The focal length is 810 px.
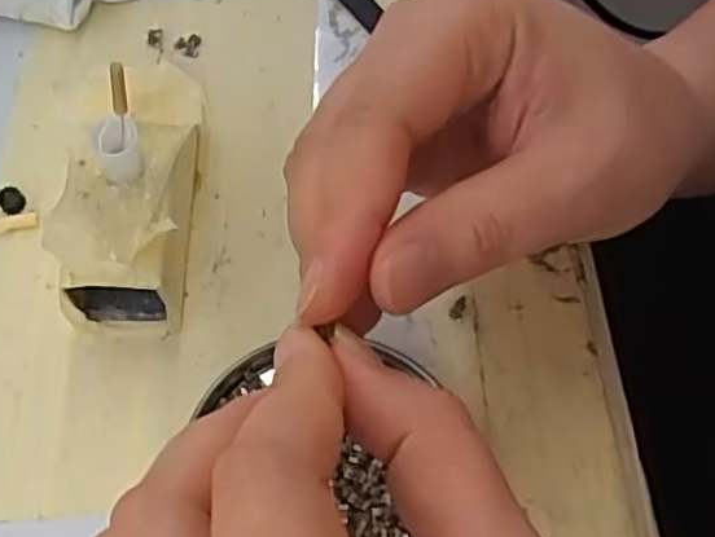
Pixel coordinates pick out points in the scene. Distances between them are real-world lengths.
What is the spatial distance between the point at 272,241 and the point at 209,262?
0.071ft

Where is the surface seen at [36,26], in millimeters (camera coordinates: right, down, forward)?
(-125, -94, 299)

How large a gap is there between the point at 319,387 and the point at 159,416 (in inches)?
4.29

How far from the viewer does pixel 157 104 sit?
0.804 feet

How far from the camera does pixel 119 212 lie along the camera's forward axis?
0.229 metres

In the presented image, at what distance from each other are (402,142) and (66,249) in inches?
4.05

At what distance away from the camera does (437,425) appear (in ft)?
0.496

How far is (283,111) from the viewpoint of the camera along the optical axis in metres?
0.287

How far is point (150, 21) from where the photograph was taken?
11.90 inches

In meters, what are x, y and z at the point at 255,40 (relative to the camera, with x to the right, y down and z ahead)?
(-0.039, -0.087, 0.302)

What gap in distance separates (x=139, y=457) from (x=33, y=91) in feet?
0.473

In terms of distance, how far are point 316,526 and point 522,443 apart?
0.419ft

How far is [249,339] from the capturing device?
0.816 ft

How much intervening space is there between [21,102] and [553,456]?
21.6cm

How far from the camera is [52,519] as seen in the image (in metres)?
0.222

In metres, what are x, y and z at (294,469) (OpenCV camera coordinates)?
(-0.010, 0.031, 0.126)

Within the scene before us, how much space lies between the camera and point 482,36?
0.180 m

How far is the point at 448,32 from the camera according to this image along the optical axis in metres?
0.176
